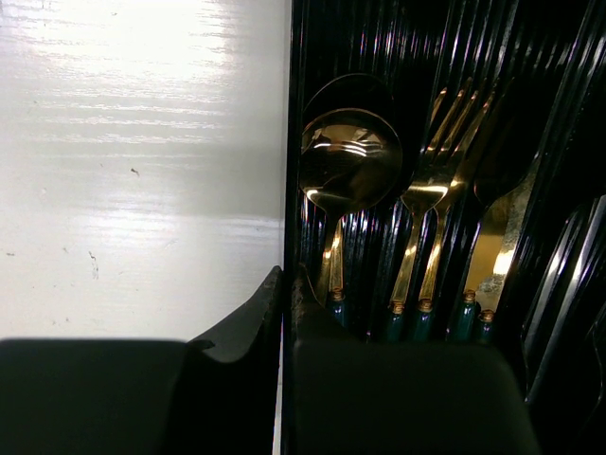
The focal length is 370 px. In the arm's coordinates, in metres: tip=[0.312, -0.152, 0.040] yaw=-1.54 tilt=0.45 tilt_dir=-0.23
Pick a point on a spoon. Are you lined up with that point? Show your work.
Spoon: at (348, 156)
Going straight down, the gripper lands at: (283, 241)
Error right in the picture ≈ 0.026 m
Error up in the picture ≈ 0.042 m
Picture right, in the arm's axes = (cos(yaw), sin(yaw)) = (cos(-1.54), sin(-1.54)) = (0.031, -1.000)
Picture up, in the arm's axes = (-sin(yaw), cos(yaw)) = (1.000, 0.031)
Move = error right · picture right + error up · picture up = 0.026 · (0.031, -1.000) + 0.042 · (1.000, 0.031) = (0.043, -0.025) m
Target = tip + move = (0.312, -0.152) + (0.043, -0.025) = (0.355, -0.177) m
Distance to move = √(0.043² + (-0.025)²) = 0.050 m
Lined up (within 0.02 m)? 0.050 ≥ 0.02, so no
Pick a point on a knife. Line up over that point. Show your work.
Knife: at (494, 256)
Going straight down, the gripper lands at: (283, 241)
Error right in the picture ≈ 0.105 m
Error up in the picture ≈ -0.011 m
Picture right, in the arm's axes = (cos(yaw), sin(yaw)) = (cos(-1.54), sin(-1.54)) = (0.031, -1.000)
Picture up, in the arm's axes = (-sin(yaw), cos(yaw)) = (1.000, 0.031)
Move = error right · picture right + error up · picture up = 0.105 · (0.031, -1.000) + (-0.011) · (1.000, 0.031) = (-0.008, -0.105) m
Target = tip + move = (0.312, -0.152) + (-0.008, -0.105) = (0.304, -0.257) m
Distance to move = √((-0.008)² + (-0.105)²) = 0.105 m
Already lined up (within 0.02 m)? 0.105 ≥ 0.02, so no
